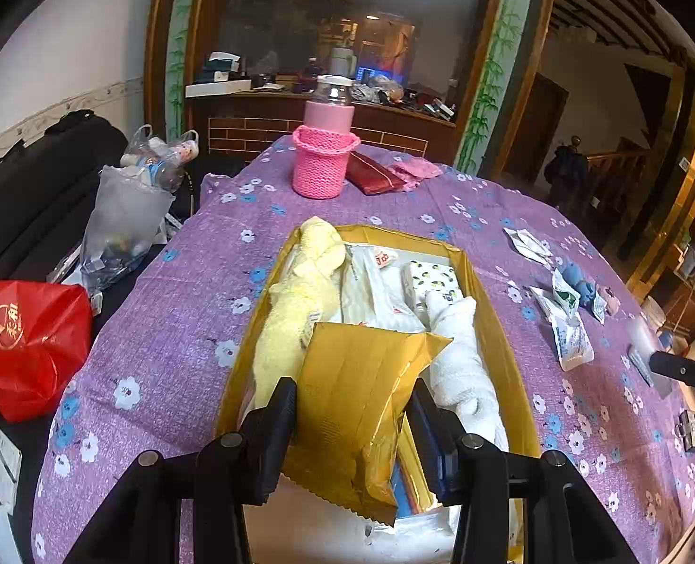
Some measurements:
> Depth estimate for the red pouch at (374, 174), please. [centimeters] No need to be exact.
48
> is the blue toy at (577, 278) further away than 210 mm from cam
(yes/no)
yes
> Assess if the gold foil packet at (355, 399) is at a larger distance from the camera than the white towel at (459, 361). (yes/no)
no
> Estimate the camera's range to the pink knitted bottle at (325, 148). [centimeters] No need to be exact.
37
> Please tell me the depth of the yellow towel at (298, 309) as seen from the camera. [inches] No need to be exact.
7
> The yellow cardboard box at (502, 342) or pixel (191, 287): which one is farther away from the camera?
pixel (191, 287)
